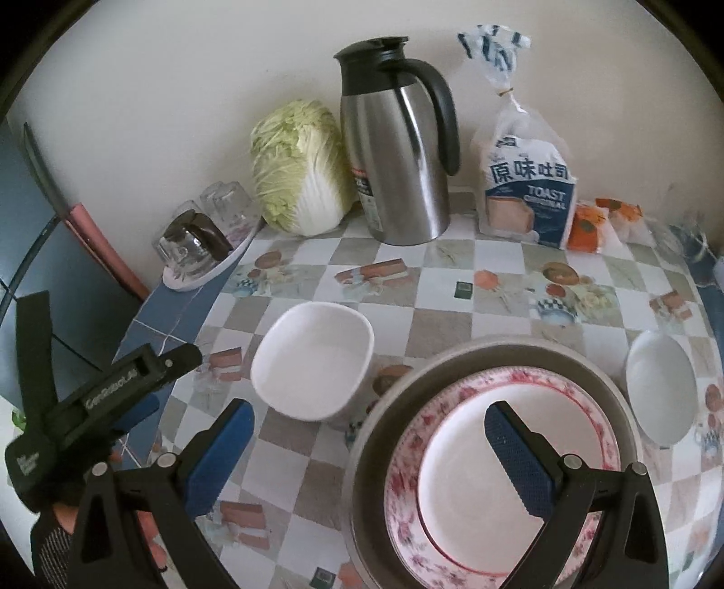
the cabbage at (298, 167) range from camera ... 0.309 metres
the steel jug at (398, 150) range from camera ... 0.274 metres
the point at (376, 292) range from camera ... 0.339 metres
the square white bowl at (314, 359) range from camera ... 0.304 metres
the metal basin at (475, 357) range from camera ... 0.201 metres
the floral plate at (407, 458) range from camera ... 0.177 metres
